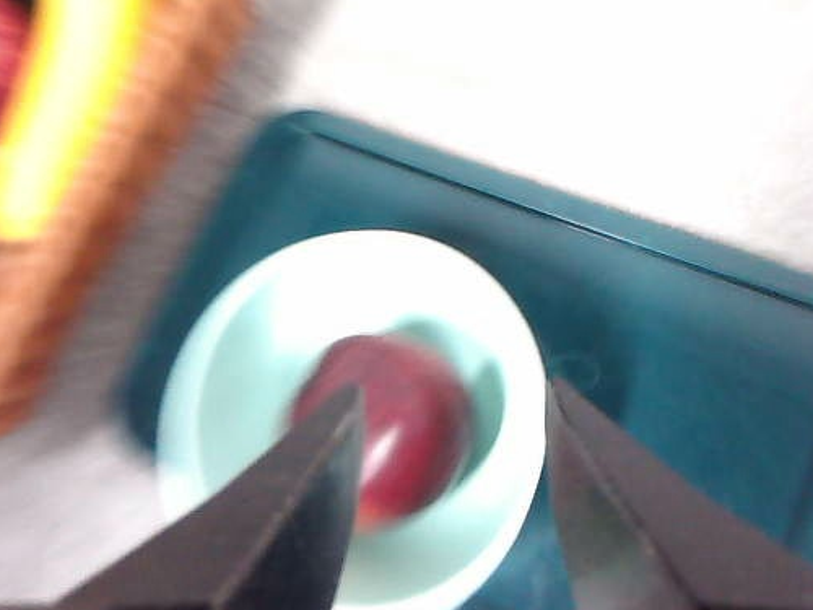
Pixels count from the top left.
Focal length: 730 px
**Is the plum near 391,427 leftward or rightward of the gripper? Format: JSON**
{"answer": "left"}

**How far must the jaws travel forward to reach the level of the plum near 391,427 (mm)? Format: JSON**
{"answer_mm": 84}

